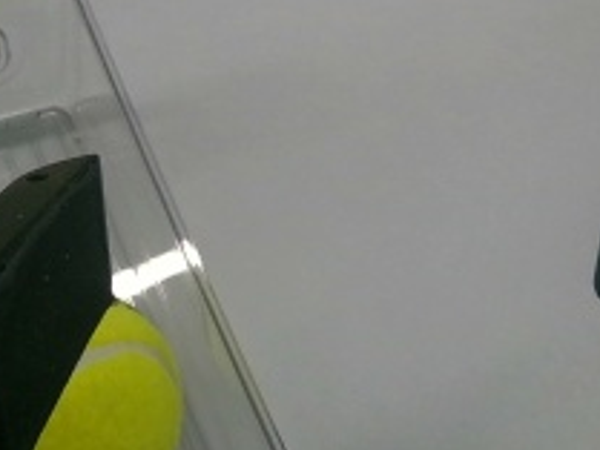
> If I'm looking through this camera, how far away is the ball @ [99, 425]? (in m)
0.154 meters
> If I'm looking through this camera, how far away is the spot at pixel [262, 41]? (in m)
0.275 meters
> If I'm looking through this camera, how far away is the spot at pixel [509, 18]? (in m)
0.324 meters
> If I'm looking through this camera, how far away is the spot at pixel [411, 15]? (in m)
0.305 meters
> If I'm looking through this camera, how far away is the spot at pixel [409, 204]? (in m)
0.270 meters
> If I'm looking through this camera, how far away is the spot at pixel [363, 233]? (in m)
0.259 meters
